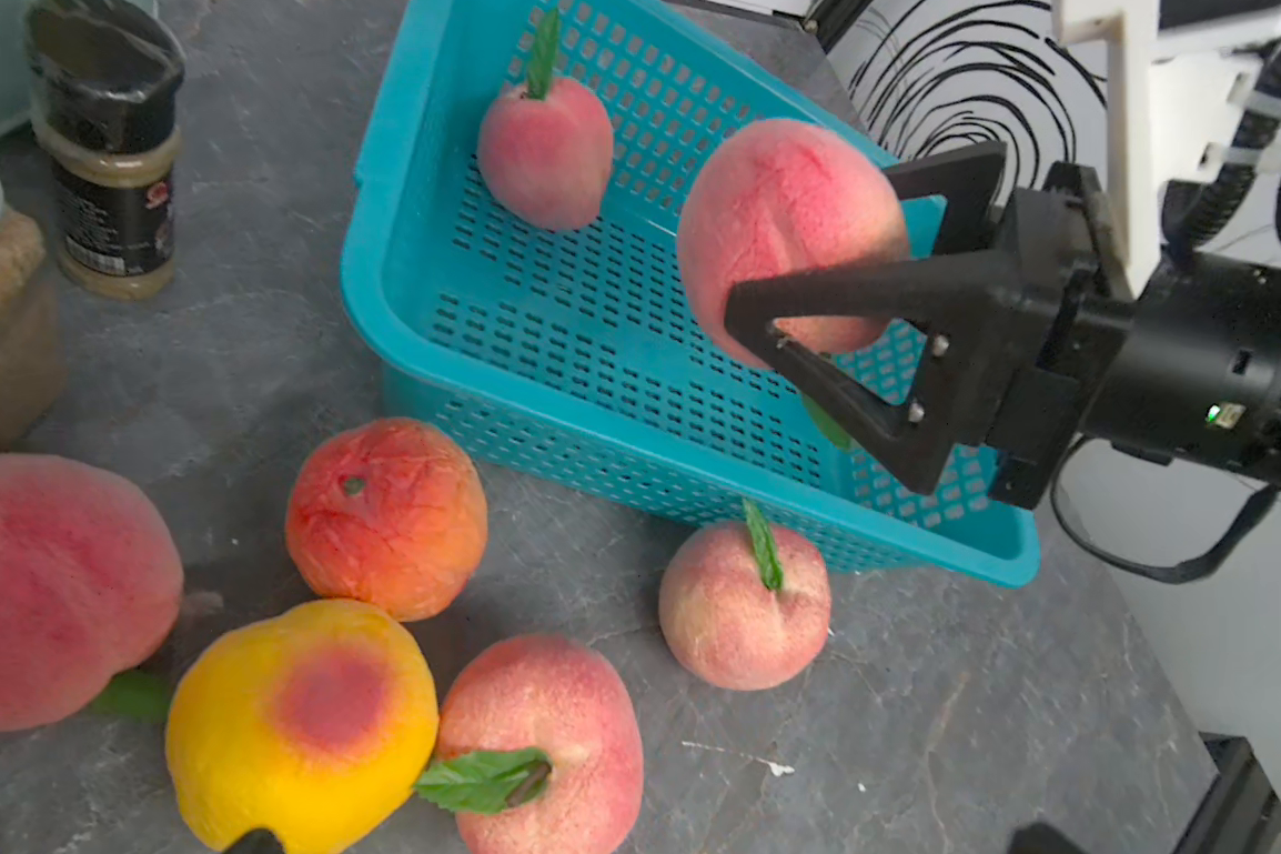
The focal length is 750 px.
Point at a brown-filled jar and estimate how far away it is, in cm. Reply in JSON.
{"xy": [107, 57], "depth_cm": 22.2}
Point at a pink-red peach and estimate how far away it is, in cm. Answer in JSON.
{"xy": [743, 635], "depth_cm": 32.0}
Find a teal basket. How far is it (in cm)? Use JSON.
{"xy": [535, 339], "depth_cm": 40.0}
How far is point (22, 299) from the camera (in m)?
0.213
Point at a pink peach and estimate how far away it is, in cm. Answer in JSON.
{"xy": [787, 204], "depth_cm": 21.6}
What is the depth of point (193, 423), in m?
0.296
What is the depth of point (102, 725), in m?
0.244
